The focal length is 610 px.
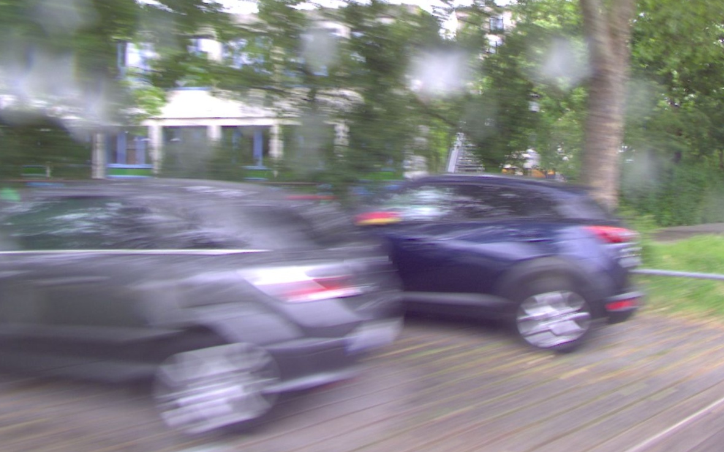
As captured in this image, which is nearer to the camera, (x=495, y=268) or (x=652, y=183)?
(x=495, y=268)

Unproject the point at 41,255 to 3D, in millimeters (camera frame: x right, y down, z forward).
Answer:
(-1988, 172, 3811)

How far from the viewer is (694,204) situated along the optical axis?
67.8 ft

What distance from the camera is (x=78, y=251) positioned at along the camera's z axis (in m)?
3.74

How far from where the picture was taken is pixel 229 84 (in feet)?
37.6

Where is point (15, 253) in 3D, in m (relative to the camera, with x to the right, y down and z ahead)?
(-2.18, 0.17, 3.86)

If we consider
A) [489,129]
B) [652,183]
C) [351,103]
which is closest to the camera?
[351,103]

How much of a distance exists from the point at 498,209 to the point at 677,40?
17670 millimetres

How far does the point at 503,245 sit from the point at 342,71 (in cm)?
648

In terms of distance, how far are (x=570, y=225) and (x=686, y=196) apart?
17.7 m

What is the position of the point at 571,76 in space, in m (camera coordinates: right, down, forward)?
(4.60, -3.15, 13.12)

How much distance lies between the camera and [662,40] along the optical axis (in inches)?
801

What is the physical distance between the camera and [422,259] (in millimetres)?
5674

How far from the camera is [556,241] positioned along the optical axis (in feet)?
17.5

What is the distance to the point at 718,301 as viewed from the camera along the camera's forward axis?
765cm

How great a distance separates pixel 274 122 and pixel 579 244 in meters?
9.32

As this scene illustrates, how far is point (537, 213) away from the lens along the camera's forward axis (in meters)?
5.46

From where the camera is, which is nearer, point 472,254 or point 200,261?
point 200,261

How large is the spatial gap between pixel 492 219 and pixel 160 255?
3.09 m

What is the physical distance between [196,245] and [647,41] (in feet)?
71.7

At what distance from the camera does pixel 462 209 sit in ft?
18.8

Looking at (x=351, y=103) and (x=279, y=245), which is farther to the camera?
(x=351, y=103)

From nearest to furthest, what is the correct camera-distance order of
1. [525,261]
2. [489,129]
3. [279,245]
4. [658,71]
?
[279,245], [525,261], [489,129], [658,71]
